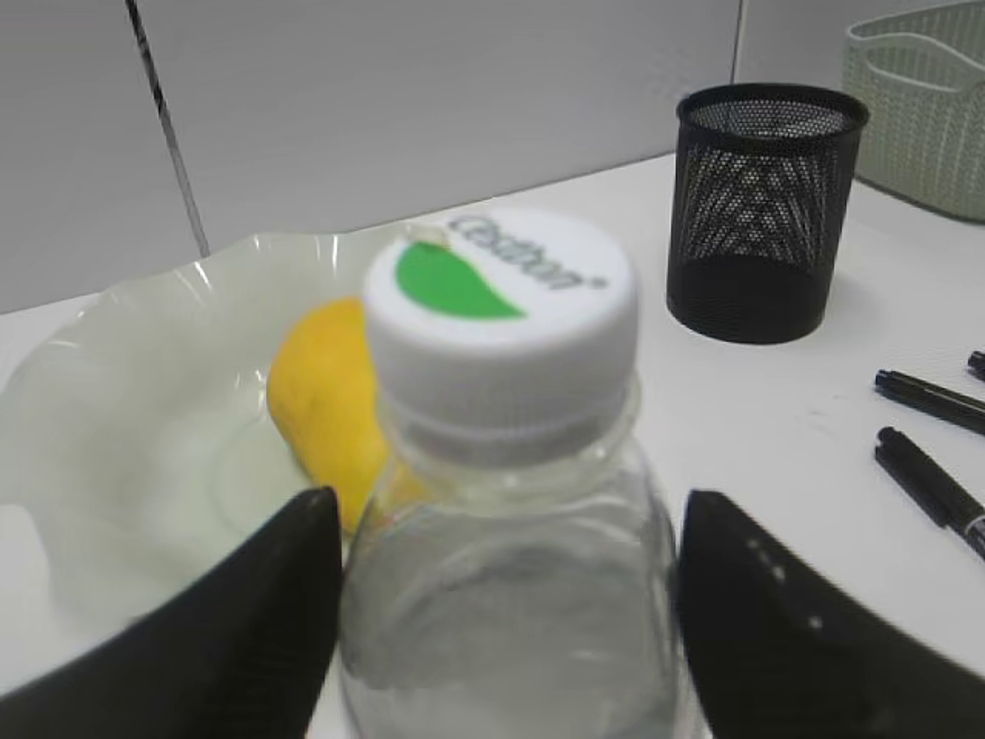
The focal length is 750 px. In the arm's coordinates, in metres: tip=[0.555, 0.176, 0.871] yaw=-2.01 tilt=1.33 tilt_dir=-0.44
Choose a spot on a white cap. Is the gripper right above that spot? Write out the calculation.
White cap: pixel (500, 308)
Where the gripper would land: (509, 565)
Gap right in the image ≈ 0.000 m
Gap up in the image ≈ -0.012 m, ignoring height (the point only appears above the landing spot because of the viewpoint)
Image right, in the arm's axes = (cos(yaw), sin(yaw)) = (cos(-2.01), sin(-2.01)) = (-0.425, -0.905)
Image up, in the arm's axes = (-sin(yaw), cos(yaw)) = (0.905, -0.425)
Move = gap right · image right + gap up · image up = 0.000 · (-0.425, -0.905) + (-0.012) · (0.905, -0.425) = (-0.011, 0.005) m
New position = tip + move = (0.555, 0.176) + (-0.011, 0.005) = (0.544, 0.181) m
Distance to move = √((-0.011)² + 0.005²) = 0.012 m
Lined up (within 0.02 m)? 0.012 < 0.02, so yes
